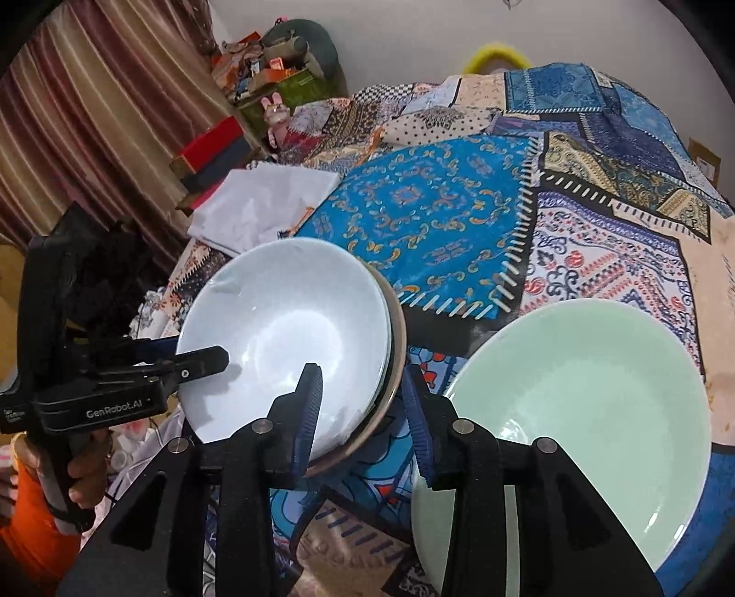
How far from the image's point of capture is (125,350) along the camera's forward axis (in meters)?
0.162

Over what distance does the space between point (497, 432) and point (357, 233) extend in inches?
8.21

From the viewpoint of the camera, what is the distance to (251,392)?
17.4 centimetres

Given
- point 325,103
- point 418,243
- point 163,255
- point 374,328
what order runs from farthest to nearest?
point 163,255, point 325,103, point 418,243, point 374,328

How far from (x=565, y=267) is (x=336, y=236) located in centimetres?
20.3

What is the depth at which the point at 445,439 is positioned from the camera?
2.90 inches

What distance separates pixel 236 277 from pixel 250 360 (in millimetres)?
59

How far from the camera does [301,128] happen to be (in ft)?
2.664

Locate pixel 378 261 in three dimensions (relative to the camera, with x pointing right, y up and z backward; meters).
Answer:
(0.017, 0.037, -0.239)

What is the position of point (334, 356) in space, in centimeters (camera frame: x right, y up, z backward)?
(-1.5, -3.1, -17.2)

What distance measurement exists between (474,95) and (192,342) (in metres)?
0.777

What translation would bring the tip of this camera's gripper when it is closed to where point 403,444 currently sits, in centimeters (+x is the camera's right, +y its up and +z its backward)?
(2.5, -4.4, -2.1)

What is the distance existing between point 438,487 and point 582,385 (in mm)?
114

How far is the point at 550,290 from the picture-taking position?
157mm

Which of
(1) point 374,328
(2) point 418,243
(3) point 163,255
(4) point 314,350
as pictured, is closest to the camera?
(1) point 374,328

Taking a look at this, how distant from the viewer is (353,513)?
5.08 inches

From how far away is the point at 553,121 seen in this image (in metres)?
0.390

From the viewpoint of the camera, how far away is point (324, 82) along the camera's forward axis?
48.56 inches

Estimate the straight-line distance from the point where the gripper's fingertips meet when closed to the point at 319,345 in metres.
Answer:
0.057

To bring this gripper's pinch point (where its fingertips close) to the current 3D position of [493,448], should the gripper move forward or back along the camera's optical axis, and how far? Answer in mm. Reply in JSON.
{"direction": "back", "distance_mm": 65}

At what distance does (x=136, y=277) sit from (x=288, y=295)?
1148 millimetres

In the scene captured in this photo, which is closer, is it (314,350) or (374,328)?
(374,328)

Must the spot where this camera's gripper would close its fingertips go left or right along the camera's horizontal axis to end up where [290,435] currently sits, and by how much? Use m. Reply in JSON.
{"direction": "left", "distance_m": 0.021}

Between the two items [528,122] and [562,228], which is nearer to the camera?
[562,228]

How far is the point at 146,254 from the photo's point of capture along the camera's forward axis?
948mm

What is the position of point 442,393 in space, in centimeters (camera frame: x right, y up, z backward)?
(5.0, -5.3, -16.0)

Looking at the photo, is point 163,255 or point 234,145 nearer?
point 234,145
